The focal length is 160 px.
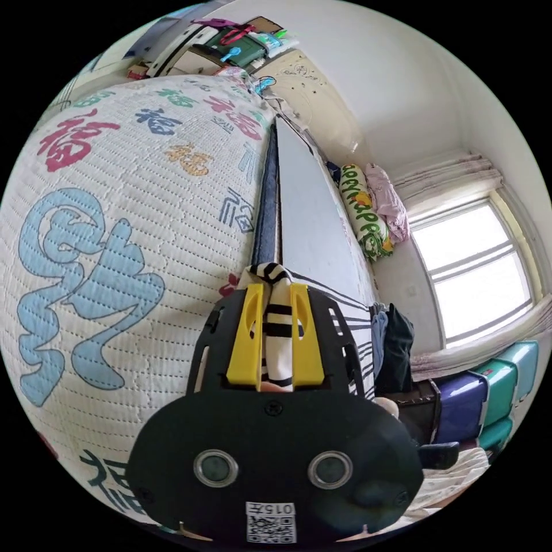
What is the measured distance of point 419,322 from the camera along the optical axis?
129.3cm

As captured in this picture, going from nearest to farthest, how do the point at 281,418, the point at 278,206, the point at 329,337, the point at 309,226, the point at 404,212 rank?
the point at 281,418 → the point at 329,337 → the point at 278,206 → the point at 309,226 → the point at 404,212

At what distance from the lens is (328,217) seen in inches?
24.80

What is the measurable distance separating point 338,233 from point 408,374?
919mm

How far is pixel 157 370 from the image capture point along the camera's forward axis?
0.108 meters

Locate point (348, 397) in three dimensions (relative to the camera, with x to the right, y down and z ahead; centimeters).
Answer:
(2.6, 4.3, 4.7)

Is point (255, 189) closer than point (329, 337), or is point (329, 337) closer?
point (329, 337)

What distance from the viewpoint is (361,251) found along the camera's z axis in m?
1.563

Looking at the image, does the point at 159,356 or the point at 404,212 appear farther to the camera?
the point at 404,212

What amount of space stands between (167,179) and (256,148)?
0.345 m

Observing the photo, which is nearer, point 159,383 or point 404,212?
point 159,383

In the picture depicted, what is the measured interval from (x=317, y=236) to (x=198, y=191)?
34.3 centimetres

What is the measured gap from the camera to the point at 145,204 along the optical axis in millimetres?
130

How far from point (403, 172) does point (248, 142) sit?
276.8cm

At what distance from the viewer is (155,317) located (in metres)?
0.122

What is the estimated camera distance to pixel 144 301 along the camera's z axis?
11.7cm

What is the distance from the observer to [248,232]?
245 millimetres

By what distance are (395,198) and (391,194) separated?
7.2 cm

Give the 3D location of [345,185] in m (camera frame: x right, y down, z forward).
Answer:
(0.816, -1.149, 1.643)

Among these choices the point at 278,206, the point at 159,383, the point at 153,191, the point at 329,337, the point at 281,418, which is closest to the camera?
the point at 281,418

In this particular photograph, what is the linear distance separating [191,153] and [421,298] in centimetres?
210.3

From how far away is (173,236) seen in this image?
153 millimetres

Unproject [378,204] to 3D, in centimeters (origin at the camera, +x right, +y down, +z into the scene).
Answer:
(103.4, -78.4, 135.1)
